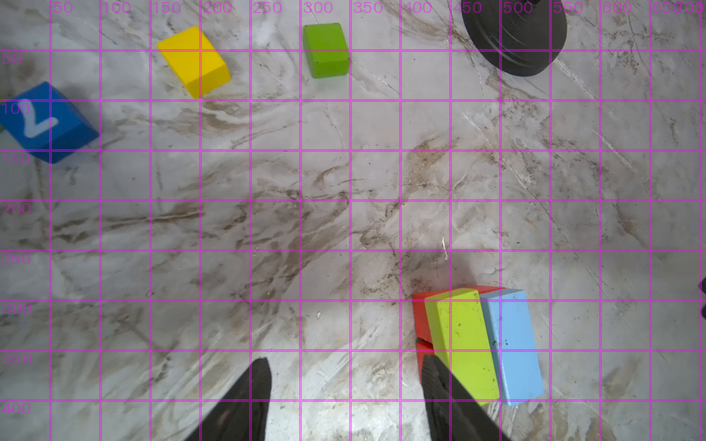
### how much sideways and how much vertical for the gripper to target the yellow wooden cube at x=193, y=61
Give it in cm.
Left 9.9 centimetres, then up 10.8 centimetres

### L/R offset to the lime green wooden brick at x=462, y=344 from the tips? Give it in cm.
Right 6.8 centimetres

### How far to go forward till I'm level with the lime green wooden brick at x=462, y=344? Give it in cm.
4.1 centimetres

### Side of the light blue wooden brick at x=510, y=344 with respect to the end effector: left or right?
Right

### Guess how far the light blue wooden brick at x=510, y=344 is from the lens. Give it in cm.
15.4 centimetres

